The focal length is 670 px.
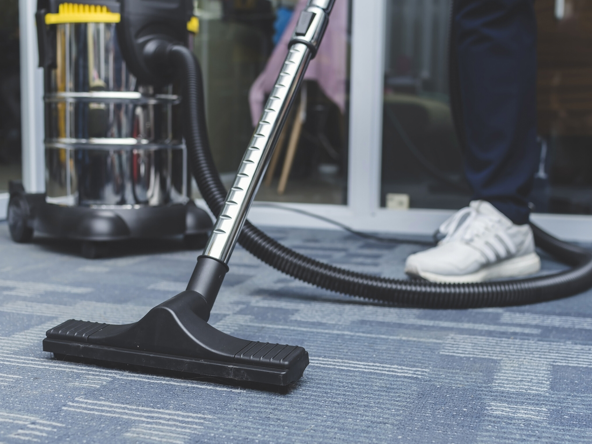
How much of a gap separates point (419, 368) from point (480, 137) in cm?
61

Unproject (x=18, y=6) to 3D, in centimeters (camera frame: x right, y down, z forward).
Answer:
(-83, -64, 200)

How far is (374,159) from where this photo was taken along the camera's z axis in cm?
194

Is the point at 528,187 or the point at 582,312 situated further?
the point at 528,187

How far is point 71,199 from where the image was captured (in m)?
1.47

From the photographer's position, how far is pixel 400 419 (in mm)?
596

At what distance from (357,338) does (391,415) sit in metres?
0.25

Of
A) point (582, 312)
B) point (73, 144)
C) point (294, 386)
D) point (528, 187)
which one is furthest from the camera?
point (73, 144)

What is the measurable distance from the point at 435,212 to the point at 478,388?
123 cm

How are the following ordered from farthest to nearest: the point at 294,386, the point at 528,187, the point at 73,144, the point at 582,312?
the point at 73,144 → the point at 528,187 → the point at 582,312 → the point at 294,386

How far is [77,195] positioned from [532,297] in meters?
0.96

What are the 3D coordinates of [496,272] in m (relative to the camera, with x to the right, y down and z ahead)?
(0.37, 0.09, 1.23)

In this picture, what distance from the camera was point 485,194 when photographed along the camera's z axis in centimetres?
121

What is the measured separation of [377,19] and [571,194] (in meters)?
0.73

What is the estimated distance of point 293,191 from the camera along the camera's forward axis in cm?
205

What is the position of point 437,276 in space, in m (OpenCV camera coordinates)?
(0.24, 0.09, 1.14)

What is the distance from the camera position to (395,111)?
1948 mm

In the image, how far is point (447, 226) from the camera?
130 centimetres

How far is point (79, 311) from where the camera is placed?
0.95 metres

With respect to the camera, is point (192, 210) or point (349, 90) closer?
point (192, 210)

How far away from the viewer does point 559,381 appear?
27.6 inches

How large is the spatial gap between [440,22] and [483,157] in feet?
2.73

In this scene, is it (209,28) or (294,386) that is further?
(209,28)
